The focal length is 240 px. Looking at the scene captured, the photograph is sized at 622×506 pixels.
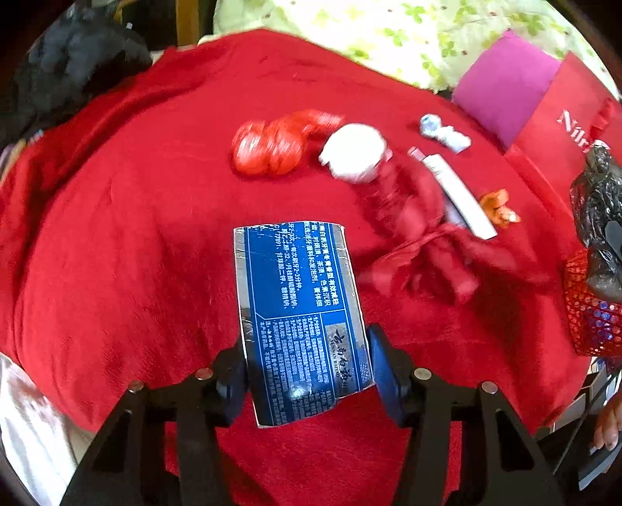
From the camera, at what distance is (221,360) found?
0.267 feet

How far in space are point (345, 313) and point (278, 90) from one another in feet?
1.280

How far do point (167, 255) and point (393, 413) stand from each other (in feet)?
0.556

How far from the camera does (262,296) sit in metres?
0.091

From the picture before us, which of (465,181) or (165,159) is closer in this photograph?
(165,159)

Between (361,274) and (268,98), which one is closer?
(361,274)

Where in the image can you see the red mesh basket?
(587, 311)

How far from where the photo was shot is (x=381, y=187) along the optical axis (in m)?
0.174

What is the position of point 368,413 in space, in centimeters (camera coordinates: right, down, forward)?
(3.4, 8.6, 11.9)

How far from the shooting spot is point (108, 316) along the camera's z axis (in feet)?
0.410

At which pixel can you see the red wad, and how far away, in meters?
(268, 150), 0.179 meters

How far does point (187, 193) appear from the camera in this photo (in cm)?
18.4

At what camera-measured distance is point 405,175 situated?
159 millimetres

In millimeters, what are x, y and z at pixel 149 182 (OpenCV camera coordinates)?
(-160, -84, 187)

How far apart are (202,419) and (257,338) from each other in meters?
0.041

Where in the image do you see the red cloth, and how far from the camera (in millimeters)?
(117, 234), 157 millimeters

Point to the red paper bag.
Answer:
[564,129]

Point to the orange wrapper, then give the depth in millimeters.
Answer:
(498,206), 195 millimeters

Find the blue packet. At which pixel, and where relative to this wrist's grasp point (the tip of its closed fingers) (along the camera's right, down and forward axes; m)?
(299, 311), offset (-0.004, -0.017, -0.038)

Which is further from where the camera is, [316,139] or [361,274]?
[316,139]

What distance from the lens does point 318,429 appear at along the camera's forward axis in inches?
4.45

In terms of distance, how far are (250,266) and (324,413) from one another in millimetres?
93

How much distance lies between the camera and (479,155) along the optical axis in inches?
11.51
